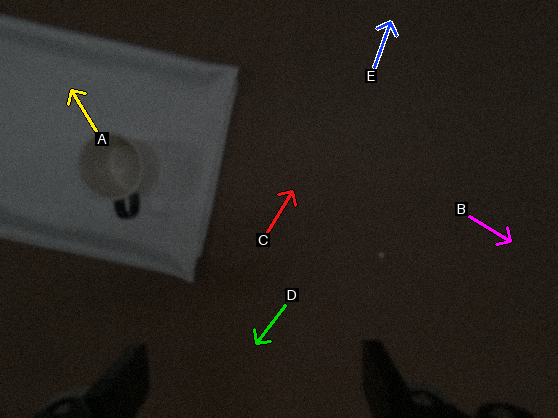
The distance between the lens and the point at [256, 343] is 0.619 m.
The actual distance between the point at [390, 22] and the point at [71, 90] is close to 0.517 m.
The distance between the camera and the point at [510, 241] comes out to 0.601 m.
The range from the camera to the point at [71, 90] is 0.583 m.
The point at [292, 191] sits 0.597 m from the camera.
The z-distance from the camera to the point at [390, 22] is 0.572 m.
